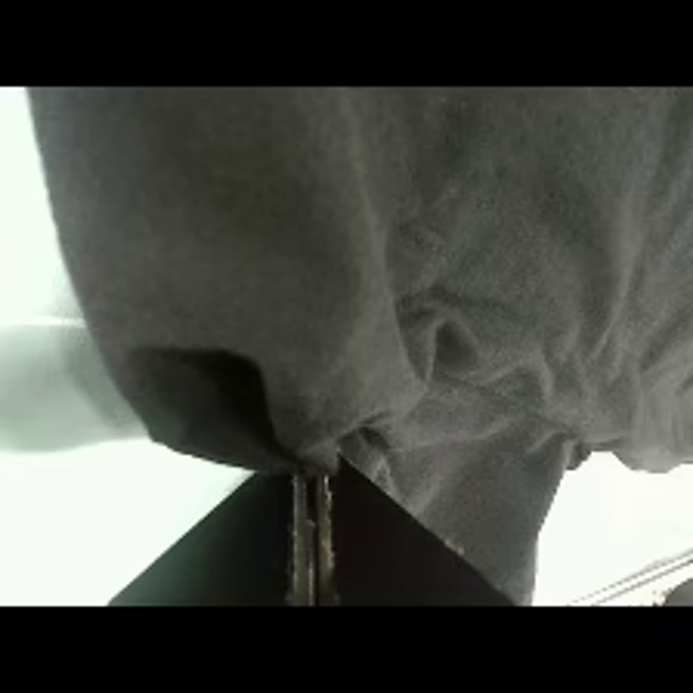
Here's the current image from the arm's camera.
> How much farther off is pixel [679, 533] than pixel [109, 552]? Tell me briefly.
The range offset of pixel [679, 533] beyond pixel [109, 552] is 31.4 centimeters.
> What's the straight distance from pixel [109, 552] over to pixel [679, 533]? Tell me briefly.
Pixel [679, 533] lies at a distance from pixel [109, 552] of about 42.5 centimeters.
